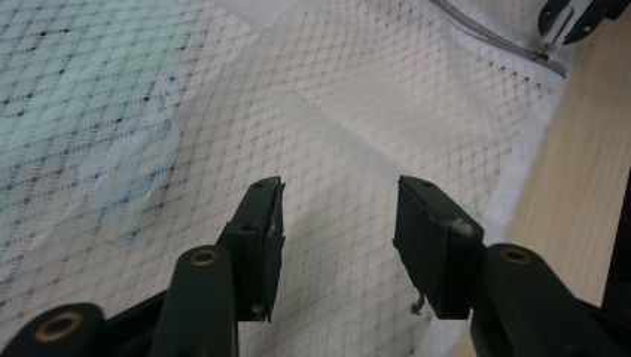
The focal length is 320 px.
[request] Tell me the distance from the viewpoint to the point at <341, 204>.
[reply] 13.9 centimeters.
[request] The point at <597, 63> or the point at <344, 103>: which one is nearer the camera?
[reply] The point at <344, 103>.
[request] So how far away from us is the point at <276, 228> in this picture?
[reply] 8.2 centimeters.
[request] Identify the one closer to the camera: the point at <332, 189> or the point at <271, 27>.
[reply] The point at <332, 189>.
[request] Estimate depth: the point at <393, 325>.
[reply] 12.3 centimeters.
